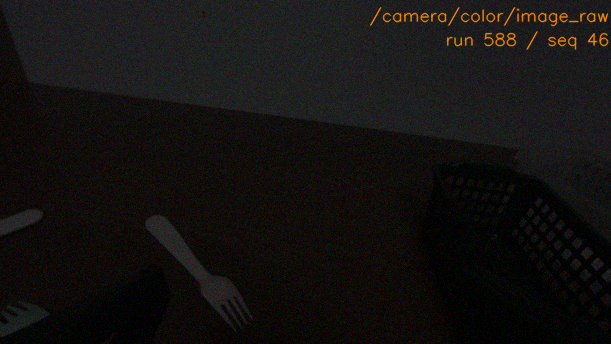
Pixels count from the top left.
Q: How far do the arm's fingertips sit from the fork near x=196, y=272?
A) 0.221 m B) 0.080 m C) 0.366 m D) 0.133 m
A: A
